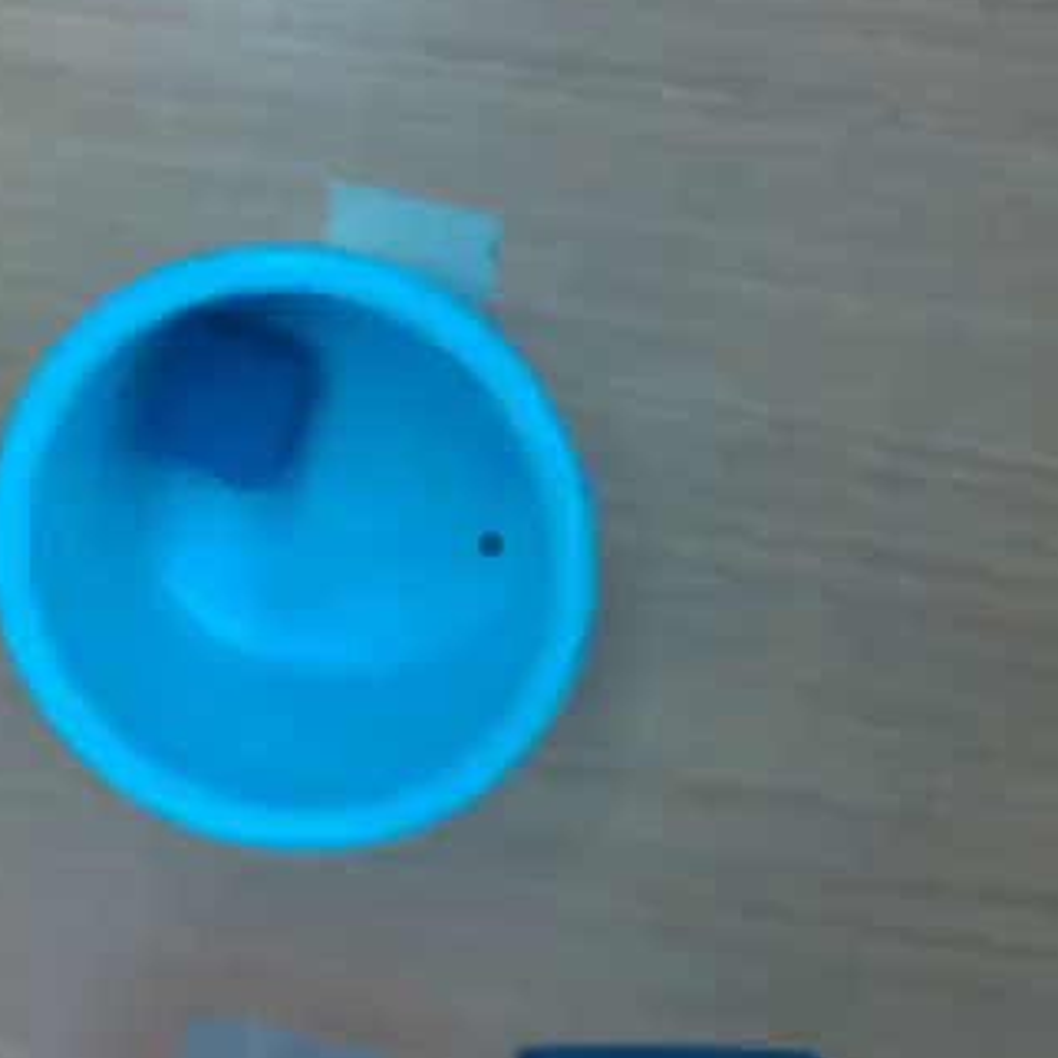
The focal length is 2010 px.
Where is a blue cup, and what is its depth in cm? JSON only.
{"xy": [288, 519], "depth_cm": 39.4}
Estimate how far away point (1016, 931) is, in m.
0.396
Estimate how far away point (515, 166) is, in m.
0.378
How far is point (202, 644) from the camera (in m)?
0.393
